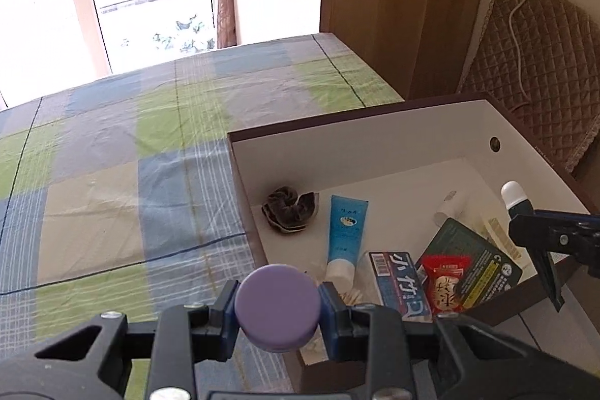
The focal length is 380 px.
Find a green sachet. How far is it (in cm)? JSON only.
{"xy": [477, 264], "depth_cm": 36.3}
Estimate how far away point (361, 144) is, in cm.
43.9
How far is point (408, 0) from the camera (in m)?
0.803
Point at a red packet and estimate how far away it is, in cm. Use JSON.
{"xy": [445, 289], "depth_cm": 33.9}
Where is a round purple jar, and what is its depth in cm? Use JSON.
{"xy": [278, 305], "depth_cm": 11.7}
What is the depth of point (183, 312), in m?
0.098
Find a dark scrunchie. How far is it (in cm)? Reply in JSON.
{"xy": [291, 207], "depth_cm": 42.3}
